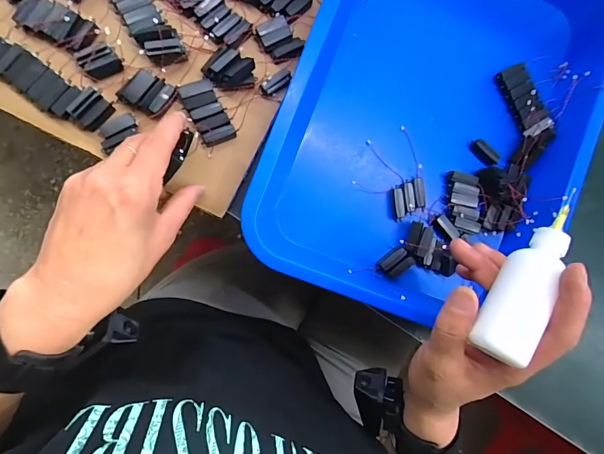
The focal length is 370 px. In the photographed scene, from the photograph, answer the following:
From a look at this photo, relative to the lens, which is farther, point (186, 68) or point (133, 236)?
point (186, 68)

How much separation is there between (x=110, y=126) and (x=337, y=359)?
37.2cm

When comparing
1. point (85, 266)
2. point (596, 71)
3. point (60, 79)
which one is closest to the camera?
point (85, 266)

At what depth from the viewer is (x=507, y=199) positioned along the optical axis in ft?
1.114

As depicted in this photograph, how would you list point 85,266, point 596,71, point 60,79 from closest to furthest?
point 85,266
point 60,79
point 596,71

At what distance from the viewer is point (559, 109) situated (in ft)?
1.155

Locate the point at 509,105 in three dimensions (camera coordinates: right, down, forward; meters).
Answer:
(0.203, -0.119, 0.365)

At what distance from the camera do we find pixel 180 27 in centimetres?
31.9

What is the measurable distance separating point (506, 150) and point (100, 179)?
35.4 centimetres

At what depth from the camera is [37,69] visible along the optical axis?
11.58 inches

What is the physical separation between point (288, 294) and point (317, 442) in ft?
0.755

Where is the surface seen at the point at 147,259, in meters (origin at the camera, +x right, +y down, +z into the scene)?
(-0.103, 0.022, 0.249)

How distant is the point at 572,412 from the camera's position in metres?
0.683

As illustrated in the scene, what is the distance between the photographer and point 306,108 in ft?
1.129

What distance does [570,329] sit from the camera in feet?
0.711

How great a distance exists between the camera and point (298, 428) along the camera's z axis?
285 mm

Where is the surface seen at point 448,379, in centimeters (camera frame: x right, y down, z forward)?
(9.9, 10.3, 25.2)

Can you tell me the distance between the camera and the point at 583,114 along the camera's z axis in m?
0.342

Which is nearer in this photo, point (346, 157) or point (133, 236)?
point (133, 236)

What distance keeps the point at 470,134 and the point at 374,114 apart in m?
0.098

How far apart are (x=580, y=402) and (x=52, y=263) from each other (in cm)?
80.7

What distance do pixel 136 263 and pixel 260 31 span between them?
21.9 centimetres
